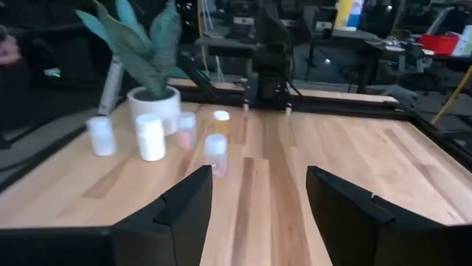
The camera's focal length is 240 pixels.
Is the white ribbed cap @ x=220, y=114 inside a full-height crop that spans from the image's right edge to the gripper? No
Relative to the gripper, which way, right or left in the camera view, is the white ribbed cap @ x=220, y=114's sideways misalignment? Left
